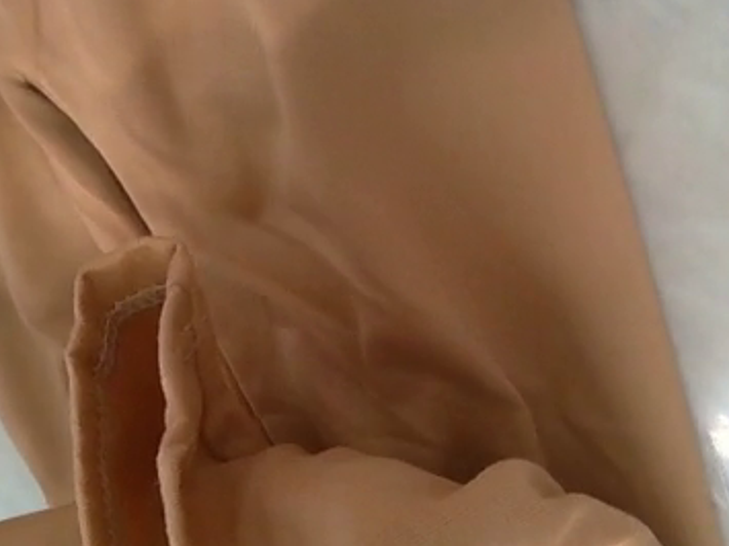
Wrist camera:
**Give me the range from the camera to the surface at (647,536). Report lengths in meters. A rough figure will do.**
About 0.15 meters.

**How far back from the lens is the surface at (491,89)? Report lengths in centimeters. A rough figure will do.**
About 15 centimeters.

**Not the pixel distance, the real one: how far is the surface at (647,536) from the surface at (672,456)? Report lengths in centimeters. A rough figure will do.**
About 3 centimeters.

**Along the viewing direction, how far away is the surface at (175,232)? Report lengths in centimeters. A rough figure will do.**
About 19 centimeters.

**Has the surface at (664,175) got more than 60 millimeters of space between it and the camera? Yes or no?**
Yes.

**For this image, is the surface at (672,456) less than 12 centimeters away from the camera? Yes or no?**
No.

